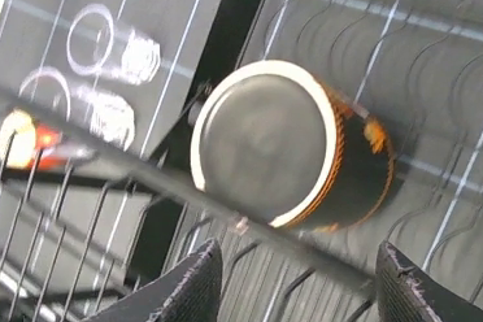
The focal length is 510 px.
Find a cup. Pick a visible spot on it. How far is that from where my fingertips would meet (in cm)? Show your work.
Where the fingertips would meet: pixel (297, 251), depth: about 14.9 cm
Cup: pixel (104, 47), depth: about 57.3 cm
Ahead = object depth - fingertip depth = 57.3 - 14.9 = 42.4 cm
Right of the fingertips: about -22.7 cm
Down from the fingertips: about -18.0 cm
Total distance = sqrt(ahead^2 + right^2 + down^2) = sqrt(42.4^2 + (-22.7)^2 + (-18.0)^2) = 51.4 cm
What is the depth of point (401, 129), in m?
0.410
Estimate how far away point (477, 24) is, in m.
0.388
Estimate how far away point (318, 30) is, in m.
0.450
